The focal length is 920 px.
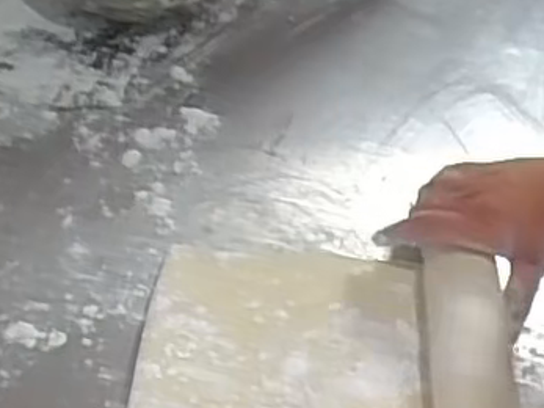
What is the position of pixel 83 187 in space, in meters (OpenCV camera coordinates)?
(-0.142, -0.012, 0.684)

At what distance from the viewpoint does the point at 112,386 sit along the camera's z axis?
560mm

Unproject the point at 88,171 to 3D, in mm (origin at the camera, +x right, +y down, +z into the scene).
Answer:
(-142, -25, 700)

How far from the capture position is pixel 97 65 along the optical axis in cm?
80.2

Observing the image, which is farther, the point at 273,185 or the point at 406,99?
the point at 406,99

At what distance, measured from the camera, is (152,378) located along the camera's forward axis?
0.556 m

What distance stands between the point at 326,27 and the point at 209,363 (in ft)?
1.353

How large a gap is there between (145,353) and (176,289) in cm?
6.2

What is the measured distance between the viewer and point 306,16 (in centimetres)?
88.9

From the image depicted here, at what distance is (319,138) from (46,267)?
0.258 m

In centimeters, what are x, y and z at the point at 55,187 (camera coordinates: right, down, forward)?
(-16.3, -1.2, 68.0)

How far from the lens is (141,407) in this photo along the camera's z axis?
541 millimetres

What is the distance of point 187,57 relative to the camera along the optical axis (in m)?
0.819

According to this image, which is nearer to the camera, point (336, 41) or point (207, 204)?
point (207, 204)

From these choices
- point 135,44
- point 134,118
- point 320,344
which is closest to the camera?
point 320,344

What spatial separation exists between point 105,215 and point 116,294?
3.10 inches

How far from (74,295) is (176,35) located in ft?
1.051

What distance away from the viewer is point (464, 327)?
58.3cm

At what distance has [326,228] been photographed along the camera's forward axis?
27.13 inches

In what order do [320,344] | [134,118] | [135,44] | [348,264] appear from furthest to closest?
1. [135,44]
2. [134,118]
3. [348,264]
4. [320,344]

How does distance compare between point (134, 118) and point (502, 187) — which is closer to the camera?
point (502, 187)

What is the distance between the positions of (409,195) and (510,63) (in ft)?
0.771

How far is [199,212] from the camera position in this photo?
0.677m
